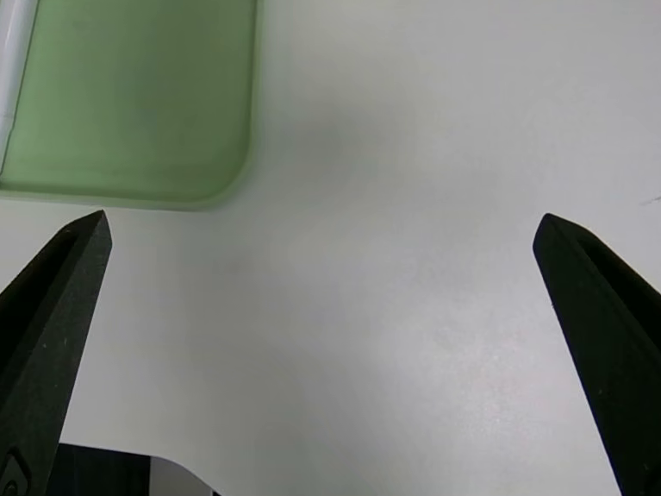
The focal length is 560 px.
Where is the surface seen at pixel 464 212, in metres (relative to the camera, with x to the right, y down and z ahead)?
(0.066, -0.018, 0.292)

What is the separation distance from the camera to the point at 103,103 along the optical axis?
11.43 inches

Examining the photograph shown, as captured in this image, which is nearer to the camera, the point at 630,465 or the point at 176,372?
the point at 630,465

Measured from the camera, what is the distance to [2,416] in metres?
0.07

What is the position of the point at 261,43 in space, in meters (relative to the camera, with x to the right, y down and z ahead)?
(-0.036, -0.104, 0.286)

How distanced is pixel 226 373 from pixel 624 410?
23.1cm

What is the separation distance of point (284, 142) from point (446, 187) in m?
0.09

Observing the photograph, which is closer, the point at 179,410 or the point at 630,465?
the point at 630,465

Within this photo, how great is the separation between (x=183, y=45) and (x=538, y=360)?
0.798ft

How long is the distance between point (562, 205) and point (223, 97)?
17.9 cm

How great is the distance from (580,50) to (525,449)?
0.660 ft

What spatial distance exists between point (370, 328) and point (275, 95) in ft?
0.43

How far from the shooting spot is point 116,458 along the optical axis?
1.418 feet

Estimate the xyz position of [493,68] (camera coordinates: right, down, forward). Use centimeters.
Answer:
(7.9, -8.8, 28.9)

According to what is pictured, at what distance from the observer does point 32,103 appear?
291 mm

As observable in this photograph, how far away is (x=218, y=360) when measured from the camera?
0.30 metres

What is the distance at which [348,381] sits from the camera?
0.30 meters

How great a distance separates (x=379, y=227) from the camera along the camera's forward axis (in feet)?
0.96

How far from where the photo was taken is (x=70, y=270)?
0.335 feet

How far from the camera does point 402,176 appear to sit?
29.2 cm
